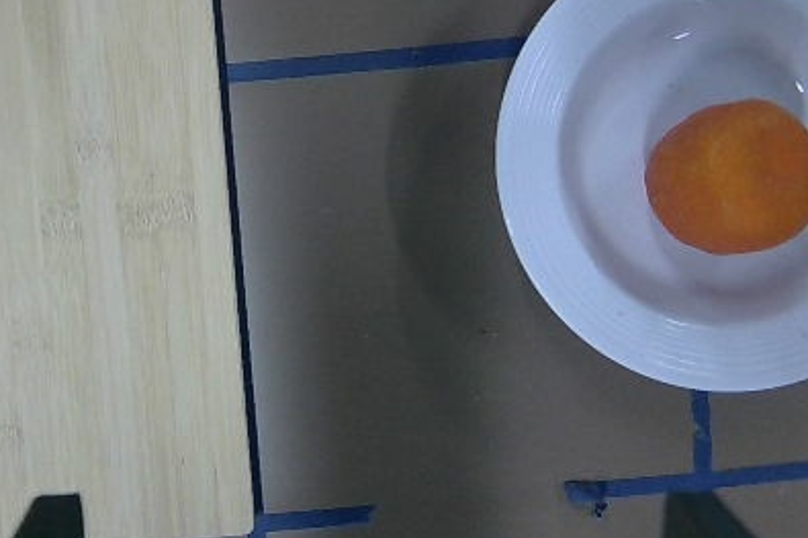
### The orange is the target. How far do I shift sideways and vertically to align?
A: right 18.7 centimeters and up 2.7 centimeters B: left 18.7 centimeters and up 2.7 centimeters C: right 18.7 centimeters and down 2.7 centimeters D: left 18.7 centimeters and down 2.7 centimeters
A

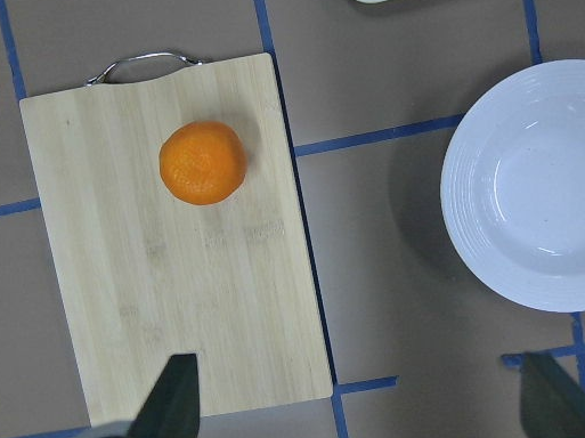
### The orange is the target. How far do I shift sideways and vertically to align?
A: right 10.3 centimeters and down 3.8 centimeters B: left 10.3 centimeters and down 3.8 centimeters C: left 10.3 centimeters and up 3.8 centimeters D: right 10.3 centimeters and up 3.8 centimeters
C

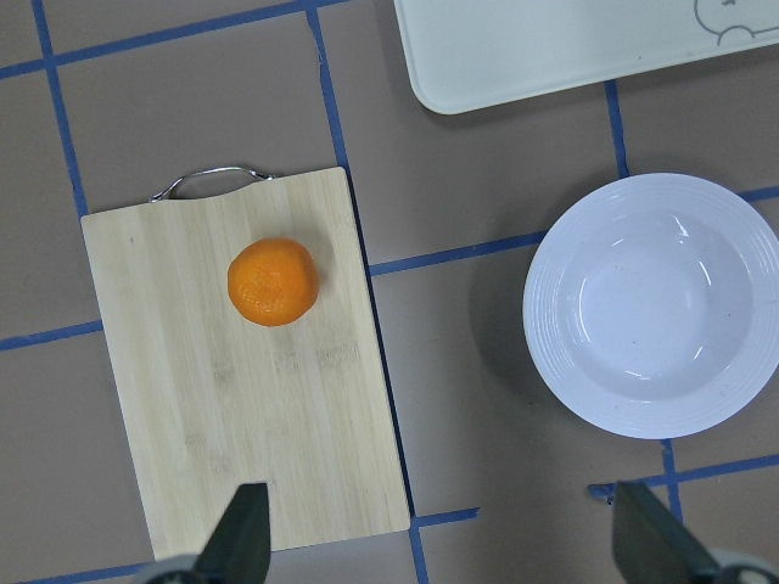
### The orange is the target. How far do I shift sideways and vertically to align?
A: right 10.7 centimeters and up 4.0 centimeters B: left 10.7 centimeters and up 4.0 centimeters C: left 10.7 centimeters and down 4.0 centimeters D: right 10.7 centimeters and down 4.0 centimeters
B

